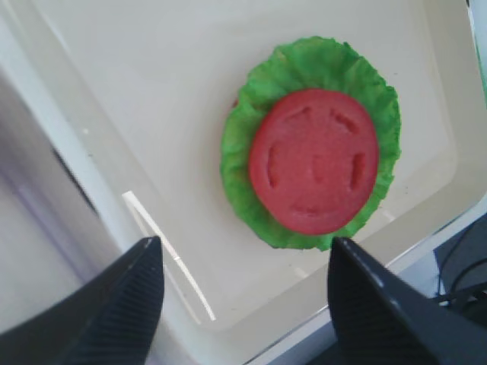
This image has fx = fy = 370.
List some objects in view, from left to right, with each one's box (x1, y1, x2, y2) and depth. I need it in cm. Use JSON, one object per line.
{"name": "white plastic bin", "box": [1, 0, 487, 365], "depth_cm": 19.4}
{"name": "green toy lettuce", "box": [220, 36, 401, 251], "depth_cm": 20.3}
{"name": "red toy tomato slice", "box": [249, 89, 379, 235], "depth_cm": 20.2}

